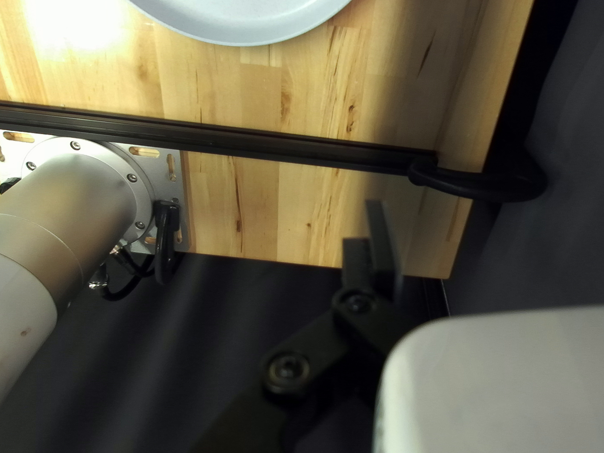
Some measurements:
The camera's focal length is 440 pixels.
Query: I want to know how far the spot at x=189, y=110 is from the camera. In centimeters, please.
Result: 40.8 cm
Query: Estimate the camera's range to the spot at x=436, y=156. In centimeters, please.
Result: 40.1 cm
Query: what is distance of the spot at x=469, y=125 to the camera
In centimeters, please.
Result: 38.4 cm
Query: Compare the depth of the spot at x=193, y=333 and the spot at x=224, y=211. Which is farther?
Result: the spot at x=193, y=333
